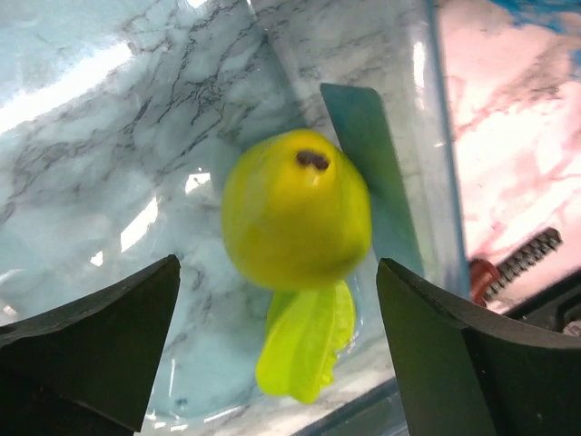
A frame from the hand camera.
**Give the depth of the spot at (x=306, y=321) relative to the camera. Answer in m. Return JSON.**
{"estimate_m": 0.205}

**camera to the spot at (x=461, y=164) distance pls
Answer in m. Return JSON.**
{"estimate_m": 0.230}

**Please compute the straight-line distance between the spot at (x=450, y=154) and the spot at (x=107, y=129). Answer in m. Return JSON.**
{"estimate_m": 0.196}

